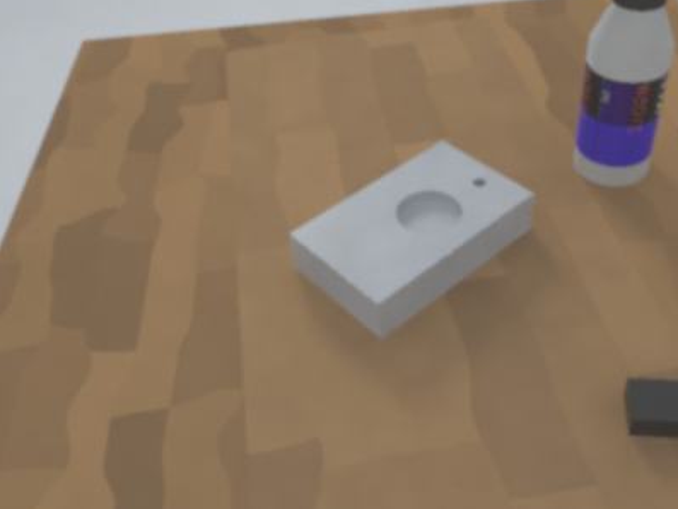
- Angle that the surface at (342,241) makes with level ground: 0 degrees
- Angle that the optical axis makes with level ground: 44 degrees
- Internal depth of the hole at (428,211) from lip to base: 0.7 cm
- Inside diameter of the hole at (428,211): 3.8 cm
